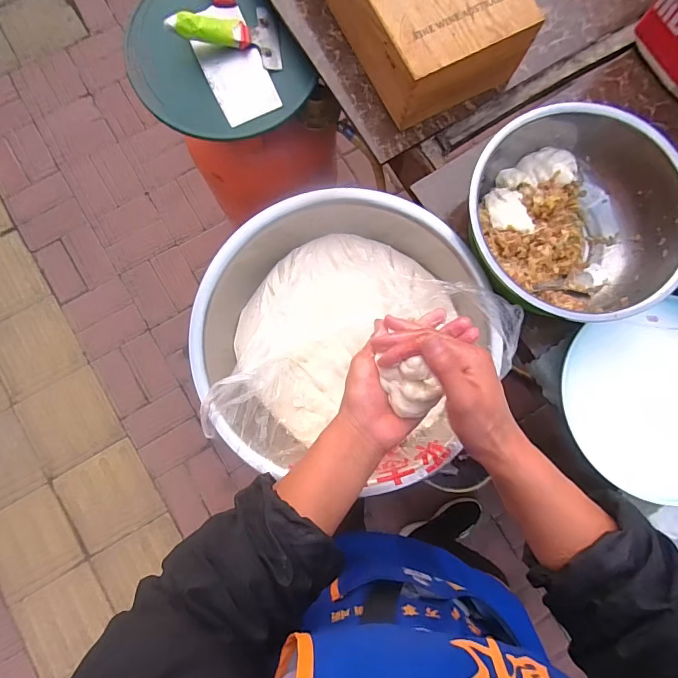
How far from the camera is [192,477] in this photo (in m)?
1.22

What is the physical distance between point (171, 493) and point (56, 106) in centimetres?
137.8

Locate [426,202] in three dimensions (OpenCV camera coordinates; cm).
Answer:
(12.4, -19.1, 59.5)

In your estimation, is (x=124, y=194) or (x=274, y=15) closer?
(x=274, y=15)

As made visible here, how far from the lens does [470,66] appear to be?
54.3 centimetres

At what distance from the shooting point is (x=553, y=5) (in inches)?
26.24

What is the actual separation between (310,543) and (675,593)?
0.25m

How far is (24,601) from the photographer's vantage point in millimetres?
1127

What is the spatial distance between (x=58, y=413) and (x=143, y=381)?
269 mm

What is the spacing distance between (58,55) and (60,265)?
794 mm

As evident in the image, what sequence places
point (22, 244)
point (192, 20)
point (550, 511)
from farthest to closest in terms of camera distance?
point (22, 244) > point (192, 20) > point (550, 511)

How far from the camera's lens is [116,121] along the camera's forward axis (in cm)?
145.1

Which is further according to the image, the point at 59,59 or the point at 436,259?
the point at 59,59

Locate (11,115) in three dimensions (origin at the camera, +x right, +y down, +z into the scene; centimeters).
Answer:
(-113.3, -77.3, 147.1)

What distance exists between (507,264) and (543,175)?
0.477 feet

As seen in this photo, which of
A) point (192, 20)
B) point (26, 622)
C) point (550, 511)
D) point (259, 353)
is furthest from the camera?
point (26, 622)

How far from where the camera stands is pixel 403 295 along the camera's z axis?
0.56m

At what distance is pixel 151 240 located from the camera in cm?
137.0

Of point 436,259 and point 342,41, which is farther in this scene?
point 342,41

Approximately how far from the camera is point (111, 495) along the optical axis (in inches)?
47.87

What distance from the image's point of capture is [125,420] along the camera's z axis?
4.097 ft

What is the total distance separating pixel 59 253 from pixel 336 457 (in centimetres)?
142.2

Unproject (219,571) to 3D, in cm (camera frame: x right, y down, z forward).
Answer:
(-8.7, 16.9, 29.8)
